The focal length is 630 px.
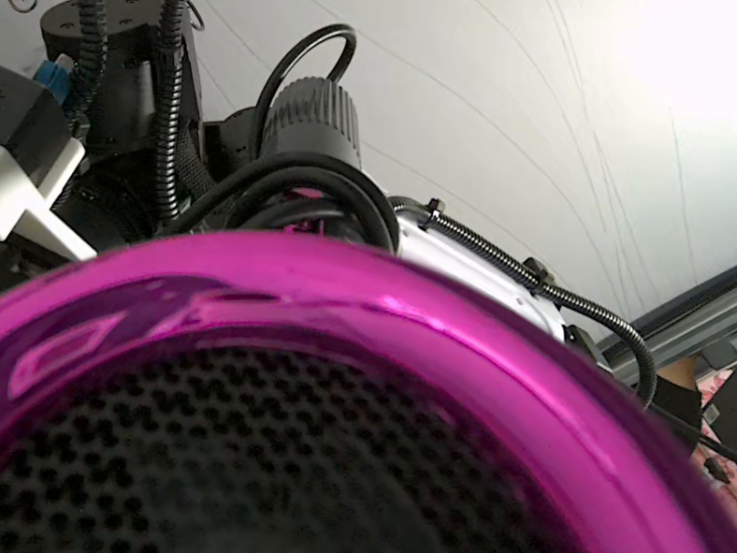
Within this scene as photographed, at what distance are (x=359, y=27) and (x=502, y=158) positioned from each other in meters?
0.221

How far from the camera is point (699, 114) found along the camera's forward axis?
2.473 ft

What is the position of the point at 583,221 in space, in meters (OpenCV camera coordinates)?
(0.243, -0.069, 0.807)

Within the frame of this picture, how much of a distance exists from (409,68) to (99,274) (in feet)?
2.201

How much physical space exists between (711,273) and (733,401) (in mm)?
169

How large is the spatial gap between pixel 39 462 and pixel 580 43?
2.402 feet

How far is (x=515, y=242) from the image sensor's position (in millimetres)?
815

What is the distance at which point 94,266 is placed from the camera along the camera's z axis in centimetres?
6.7

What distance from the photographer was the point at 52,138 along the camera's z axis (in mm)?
187

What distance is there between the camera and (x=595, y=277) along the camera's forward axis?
84.6 centimetres

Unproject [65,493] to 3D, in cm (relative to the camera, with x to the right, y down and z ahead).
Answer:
(-3.2, 2.1, 6.7)

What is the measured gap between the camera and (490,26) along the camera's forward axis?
682 mm

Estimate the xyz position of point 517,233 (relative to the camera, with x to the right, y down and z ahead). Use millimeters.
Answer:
(171, -55, 809)

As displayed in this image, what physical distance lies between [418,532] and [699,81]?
77.8cm

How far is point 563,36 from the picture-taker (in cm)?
69.6

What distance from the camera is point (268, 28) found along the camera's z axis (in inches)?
25.94

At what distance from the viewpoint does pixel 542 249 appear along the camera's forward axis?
821mm
